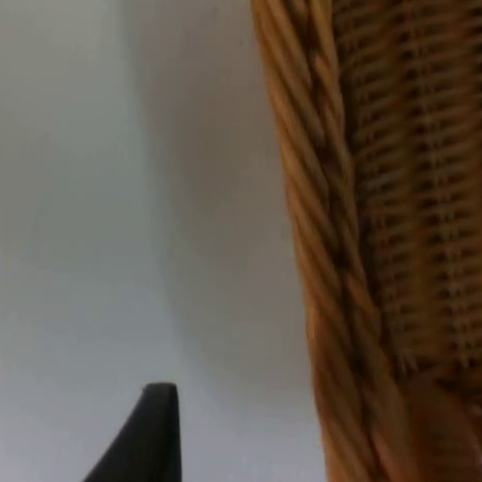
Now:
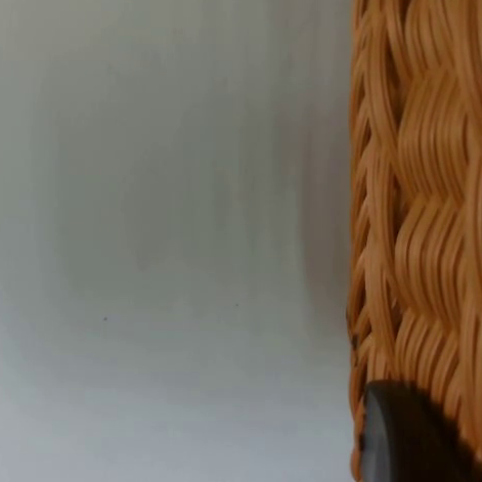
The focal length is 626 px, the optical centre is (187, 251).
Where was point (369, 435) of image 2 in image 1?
on the gripper
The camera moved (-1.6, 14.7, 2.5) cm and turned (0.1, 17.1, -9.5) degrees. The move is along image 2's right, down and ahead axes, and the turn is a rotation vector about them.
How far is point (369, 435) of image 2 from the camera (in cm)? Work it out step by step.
Match in image 1: it moves with the camera, so can't triangulate
Estimated depth ≈ 12.0 cm
